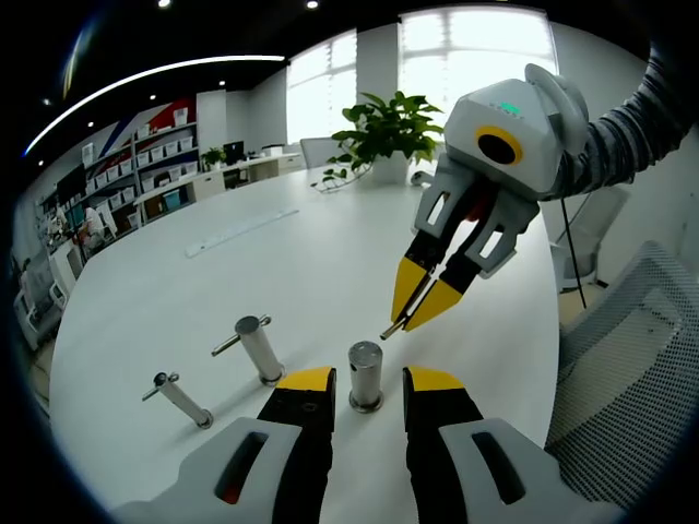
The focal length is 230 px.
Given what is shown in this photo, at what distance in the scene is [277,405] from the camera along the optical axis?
0.07 metres

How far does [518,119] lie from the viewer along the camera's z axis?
0.07 m

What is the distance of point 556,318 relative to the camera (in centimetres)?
21.7

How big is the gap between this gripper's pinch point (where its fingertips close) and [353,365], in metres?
0.01

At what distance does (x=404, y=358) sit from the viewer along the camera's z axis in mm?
194

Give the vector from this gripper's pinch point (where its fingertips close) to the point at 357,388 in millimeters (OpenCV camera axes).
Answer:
(-7, 19, 20)

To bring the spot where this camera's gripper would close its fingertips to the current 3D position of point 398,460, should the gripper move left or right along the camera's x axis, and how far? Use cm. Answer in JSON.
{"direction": "right", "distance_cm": 2.0}

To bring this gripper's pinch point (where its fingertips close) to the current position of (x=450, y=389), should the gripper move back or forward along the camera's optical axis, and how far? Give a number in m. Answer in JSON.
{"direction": "back", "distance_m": 0.035}

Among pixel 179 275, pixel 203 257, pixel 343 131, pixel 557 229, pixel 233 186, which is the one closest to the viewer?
pixel 179 275

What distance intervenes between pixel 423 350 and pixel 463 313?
0.244 feet

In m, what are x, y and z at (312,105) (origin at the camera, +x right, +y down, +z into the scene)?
(-0.827, -2.645, 3.021)

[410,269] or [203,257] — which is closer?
[410,269]

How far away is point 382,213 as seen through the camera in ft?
1.73

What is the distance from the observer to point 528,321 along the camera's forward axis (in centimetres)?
22.0

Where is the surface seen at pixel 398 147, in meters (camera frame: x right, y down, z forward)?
(0.112, -0.392, 0.679)

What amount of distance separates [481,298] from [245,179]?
4.08 meters

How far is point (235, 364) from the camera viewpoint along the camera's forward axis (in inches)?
7.12

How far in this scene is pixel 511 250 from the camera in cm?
13.0

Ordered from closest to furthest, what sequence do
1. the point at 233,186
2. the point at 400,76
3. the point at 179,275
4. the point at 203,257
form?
the point at 179,275 < the point at 203,257 < the point at 400,76 < the point at 233,186

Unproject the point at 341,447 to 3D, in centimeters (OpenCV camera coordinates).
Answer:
(-1.6, 12.5, 12.5)

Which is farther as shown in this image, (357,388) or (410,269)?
(410,269)

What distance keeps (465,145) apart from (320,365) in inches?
7.87

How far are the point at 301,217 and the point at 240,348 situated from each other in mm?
367

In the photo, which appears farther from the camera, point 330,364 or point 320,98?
point 320,98

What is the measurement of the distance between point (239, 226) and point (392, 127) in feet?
1.81

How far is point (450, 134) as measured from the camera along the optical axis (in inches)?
4.56

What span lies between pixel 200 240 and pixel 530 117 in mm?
574
